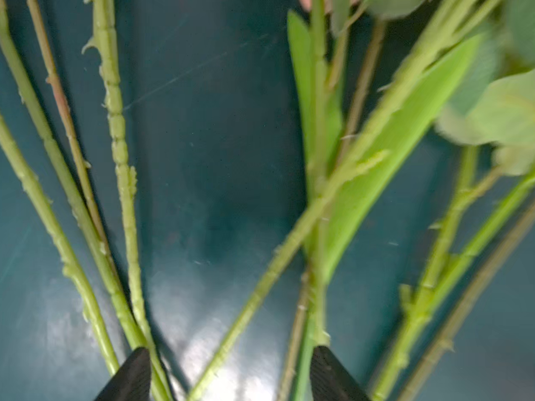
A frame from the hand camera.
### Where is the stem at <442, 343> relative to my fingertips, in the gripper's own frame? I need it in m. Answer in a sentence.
Using the gripper's own axes, the move from the fingertips to the stem at <442, 343> is 0.110 meters to the right, 0.038 meters down and 0.039 meters forward.

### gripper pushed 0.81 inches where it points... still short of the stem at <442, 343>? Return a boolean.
true

